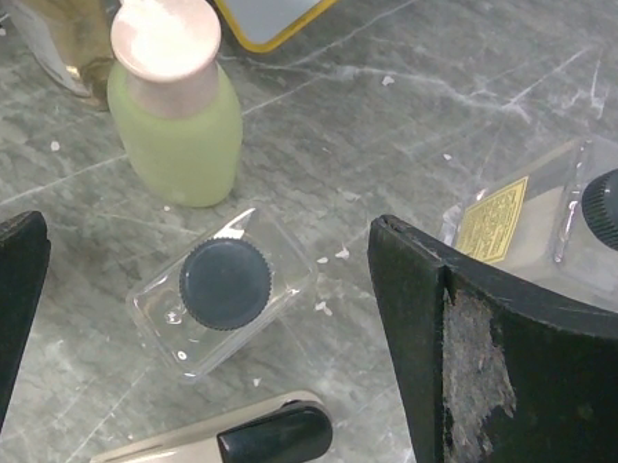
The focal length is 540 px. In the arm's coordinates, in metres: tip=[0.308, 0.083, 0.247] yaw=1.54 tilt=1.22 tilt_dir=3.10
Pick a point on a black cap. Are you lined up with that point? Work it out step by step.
Black cap: at (225, 273)
Where the gripper would land if lowered vertically: (214, 256)
Error right in the picture ≈ 0.004 m
Error up in the picture ≈ -0.006 m
Picture right, in the arm's axes = (cos(yaw), sin(yaw)) = (cos(1.54), sin(1.54)) = (0.031, 1.000)
Picture up, in the arm's axes = (-sin(yaw), cos(yaw)) = (-1.000, 0.031)
Move = error right × picture right + error up × picture up = 0.004 × (0.031, 1.000) + (-0.006) × (-1.000, 0.031) = (0.006, 0.004) m
New position = tip + move = (0.308, 0.083) + (0.006, 0.004) = (0.314, 0.087) m
Distance to move = √(0.006² + 0.004²) = 0.007 m
Lined up (within 0.02 m)? 0.007 < 0.02, so yes
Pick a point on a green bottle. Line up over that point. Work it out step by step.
Green bottle: at (173, 101)
Where the gripper would land if lowered vertically: (214, 256)
Error right in the picture ≈ -0.020 m
Error up in the picture ≈ 0.074 m
Picture right, in the arm's axes = (cos(yaw), sin(yaw)) = (cos(1.54), sin(1.54)) = (0.031, 1.000)
Picture up, in the arm's axes = (-sin(yaw), cos(yaw)) = (-1.000, 0.031)
Move = error right × picture right + error up × picture up = -0.020 × (0.031, 1.000) + 0.074 × (-1.000, 0.031) = (-0.075, -0.018) m
New position = tip + move = (0.308, 0.083) + (-0.075, -0.018) = (0.233, 0.065) m
Distance to move = √((-0.075)² + (-0.018)²) = 0.077 m
Lined up already (within 0.02 m)? 0.077 ≥ 0.02, so no
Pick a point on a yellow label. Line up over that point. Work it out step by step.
Yellow label: at (489, 223)
Where the gripper would land if lowered vertically: (214, 256)
Error right in the picture ≈ 0.159 m
Error up in the picture ≈ 0.036 m
Picture right, in the arm's axes = (cos(yaw), sin(yaw)) = (cos(1.54), sin(1.54)) = (0.031, 1.000)
Picture up, in the arm's axes = (-sin(yaw), cos(yaw)) = (-1.000, 0.031)
Move = error right × picture right + error up × picture up = 0.159 × (0.031, 1.000) + 0.036 × (-1.000, 0.031) = (-0.031, 0.160) m
New position = tip + move = (0.308, 0.083) + (-0.031, 0.160) = (0.277, 0.243) m
Distance to move = √((-0.031)² + 0.160²) = 0.163 m
Lined up already (within 0.02 m)? 0.163 ≥ 0.02, so no
